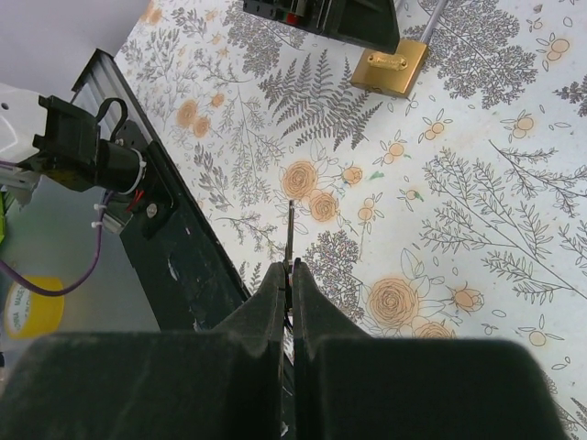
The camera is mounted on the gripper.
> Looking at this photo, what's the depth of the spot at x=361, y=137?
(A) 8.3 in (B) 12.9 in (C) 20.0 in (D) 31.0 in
B
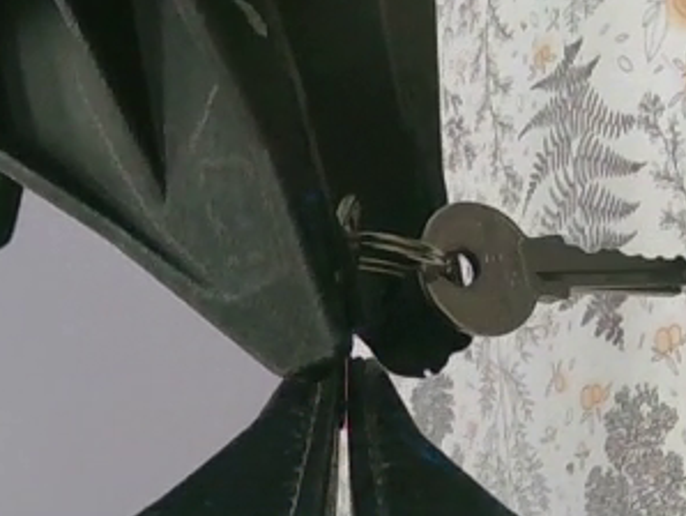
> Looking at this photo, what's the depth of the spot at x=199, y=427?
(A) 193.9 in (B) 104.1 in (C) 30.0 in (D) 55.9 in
C
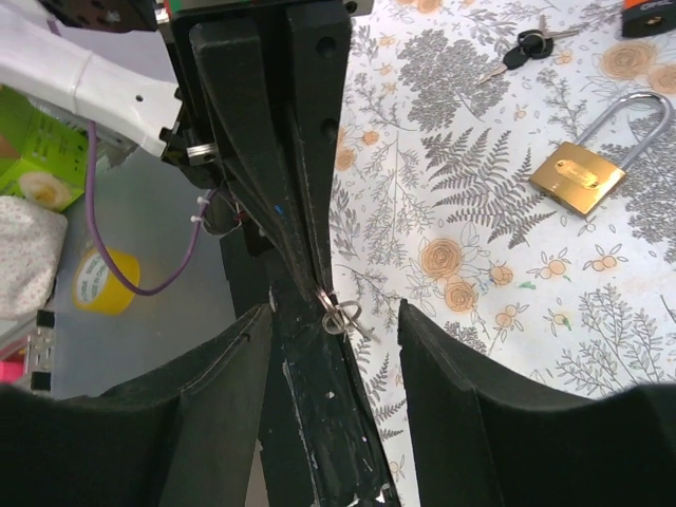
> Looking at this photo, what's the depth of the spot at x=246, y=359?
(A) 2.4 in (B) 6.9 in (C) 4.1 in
C
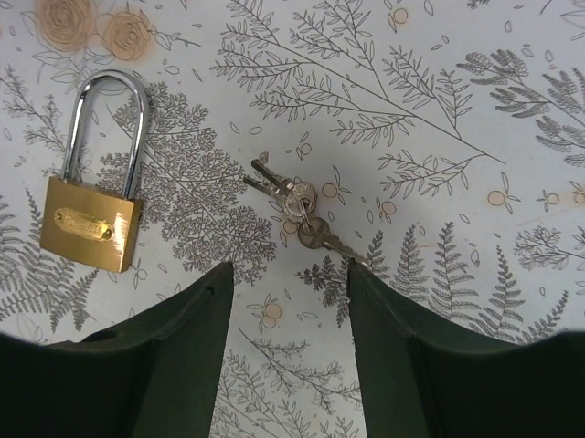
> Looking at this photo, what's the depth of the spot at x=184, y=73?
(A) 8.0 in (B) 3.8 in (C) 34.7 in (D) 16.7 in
A
